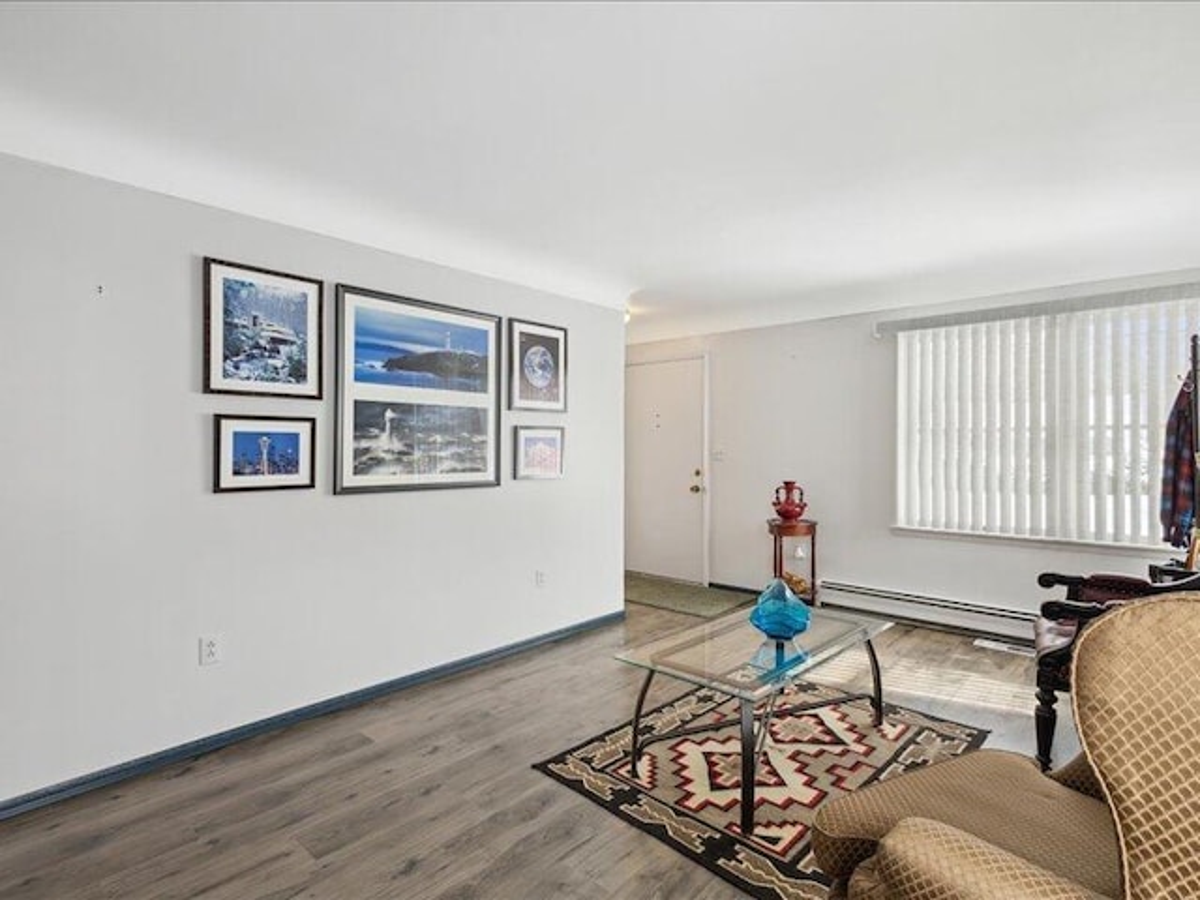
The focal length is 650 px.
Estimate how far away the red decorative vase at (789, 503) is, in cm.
483.2
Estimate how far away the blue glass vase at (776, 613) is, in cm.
252.3
